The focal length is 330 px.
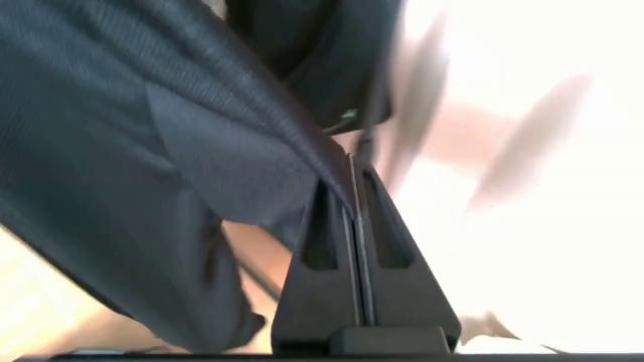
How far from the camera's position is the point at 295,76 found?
1.869 feet

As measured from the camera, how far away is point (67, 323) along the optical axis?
1016 millimetres

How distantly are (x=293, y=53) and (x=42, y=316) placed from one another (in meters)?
1.161

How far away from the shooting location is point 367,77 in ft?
1.889

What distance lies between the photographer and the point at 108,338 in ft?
3.287

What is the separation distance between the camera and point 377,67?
0.557 metres

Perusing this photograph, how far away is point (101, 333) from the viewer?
100.9 centimetres

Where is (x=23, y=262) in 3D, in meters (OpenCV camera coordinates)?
(-1.025, 0.276, 1.114)

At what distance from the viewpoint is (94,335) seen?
3.293 ft

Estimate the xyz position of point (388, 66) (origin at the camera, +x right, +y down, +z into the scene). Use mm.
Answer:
(118, -197, 550)

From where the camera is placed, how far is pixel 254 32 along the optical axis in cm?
48.9

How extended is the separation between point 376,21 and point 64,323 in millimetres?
1243

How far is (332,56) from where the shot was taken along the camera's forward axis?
21.67 inches

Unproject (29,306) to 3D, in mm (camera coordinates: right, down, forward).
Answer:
(-935, 397, 1037)

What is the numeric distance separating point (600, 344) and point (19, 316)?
1.556 metres

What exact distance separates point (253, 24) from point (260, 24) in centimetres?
1.0
